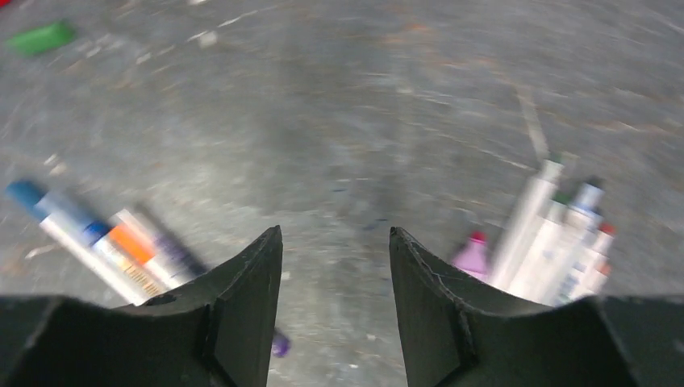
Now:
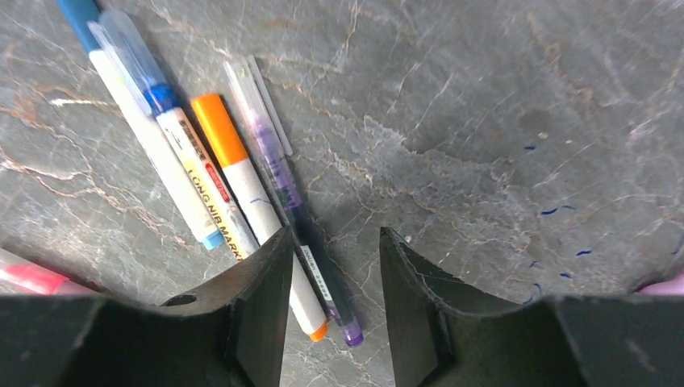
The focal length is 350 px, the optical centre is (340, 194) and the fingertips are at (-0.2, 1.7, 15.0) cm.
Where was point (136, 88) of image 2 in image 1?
[76, 231]
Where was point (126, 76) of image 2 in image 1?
[68, 227]
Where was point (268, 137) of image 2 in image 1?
[165, 241]
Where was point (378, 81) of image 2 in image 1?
[228, 180]
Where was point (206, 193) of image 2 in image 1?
[141, 279]
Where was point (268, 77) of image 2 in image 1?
[158, 200]
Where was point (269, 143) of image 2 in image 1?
[167, 244]
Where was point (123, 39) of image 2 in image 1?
[63, 204]
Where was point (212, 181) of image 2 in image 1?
[140, 273]
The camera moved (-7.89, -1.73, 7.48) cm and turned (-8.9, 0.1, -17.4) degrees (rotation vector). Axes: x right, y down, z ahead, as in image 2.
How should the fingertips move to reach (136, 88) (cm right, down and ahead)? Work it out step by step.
Same point in image 1: (76, 231)
Lens distortion: small
Without the rotation = (76, 231) rotated by (8.9, -0.1, 17.4) degrees = (81, 95)
Disparity in x = 81 − 136 = -55 px
Pixels from centre = 81 − 340 = -259 px
Depth = (focal length × move right − pixels from centre × move ahead) ÷ disparity = (350 × (-7.89) − (-259) × 7.48) ÷ (-55) = (-2761.5 − (-1937.32)) ÷ (-55) = -824.18 ÷ (-55) = 15.0 cm
Right of the camera = (x − centre x) × depth ÷ focal length = (136 − 340) × 15.0 ÷ 350 = -8.7 cm
Down from the camera = (y − centre y) × depth ÷ focal length = (88 − 194) × 15.0 ÷ 350 = -4.5 cm
Offset = (right, down, depth) − fingertips = (-8.7, -4.5, 15.0) − (-0.2, 1.7, 15.0) = (-8.5, -6.2, 0.0) cm
Between the fingers? no
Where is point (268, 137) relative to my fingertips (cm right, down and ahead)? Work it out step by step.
Same point in image 1: (165, 241)
Lens distortion: small
Without the rotation = (165, 241) rotated by (8.9, -0.1, 17.4) degrees = (166, 133)
Disparity in x = 166 − 268 = -102 px
Pixels from centre = 166 − 340 = -174 px
Depth = (focal length × move right − pixels from centre × move ahead) ÷ disparity = (350 × (-7.89) − (-174) × 7.48) ÷ (-102) = (-2761.5 − (-1301.52)) ÷ (-102) = -1459.98 ÷ (-102) = 14.3 cm
Right of the camera = (x − centre x) × depth ÷ focal length = (268 − 340) × 14.3 ÷ 350 = -2.9 cm
Down from the camera = (y − centre y) × depth ÷ focal length = (137 − 194) × 14.3 ÷ 350 = -2.3 cm
Offset = (right, down, depth) − fingertips = (-2.9, -2.3, 14.3) − (-0.2, 1.7, 15.0) = (-2.7, -4.0, -0.7) cm
Between the fingers? no
